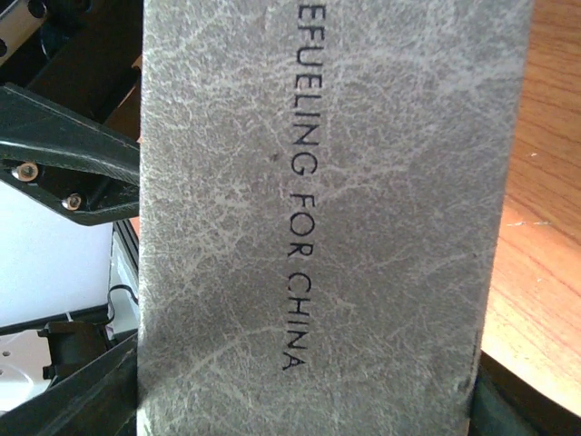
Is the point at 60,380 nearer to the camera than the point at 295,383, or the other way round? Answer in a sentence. Of the point at 295,383 and the point at 60,380, the camera is closer to the point at 295,383.
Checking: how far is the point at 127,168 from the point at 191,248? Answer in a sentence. In the real scene, the point at 127,168 and the point at 191,248 are separated by 0.050 meters, point to point.
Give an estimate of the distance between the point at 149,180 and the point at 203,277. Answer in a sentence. The distance of the point at 149,180 from the point at 203,277 is about 0.019 meters.
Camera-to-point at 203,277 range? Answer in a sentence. The point at 203,277 lies at roughly 0.062 meters from the camera.
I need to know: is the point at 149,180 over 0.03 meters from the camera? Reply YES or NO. YES.
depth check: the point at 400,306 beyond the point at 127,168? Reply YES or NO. NO.
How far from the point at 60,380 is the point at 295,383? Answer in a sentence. From the point at 295,383 to the point at 60,380 it is 0.396 meters.
